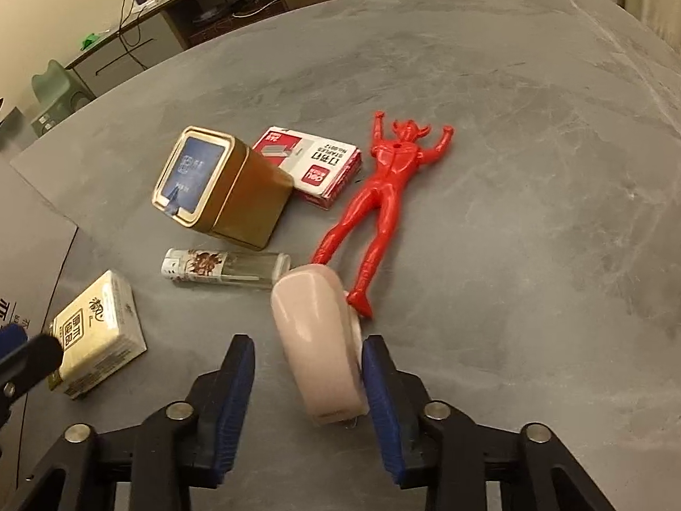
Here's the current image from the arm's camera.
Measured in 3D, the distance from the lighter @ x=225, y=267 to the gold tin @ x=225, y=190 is 0.046 m.
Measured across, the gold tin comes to 0.046 m.
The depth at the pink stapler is 0.115 m.
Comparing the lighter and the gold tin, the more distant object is the lighter.
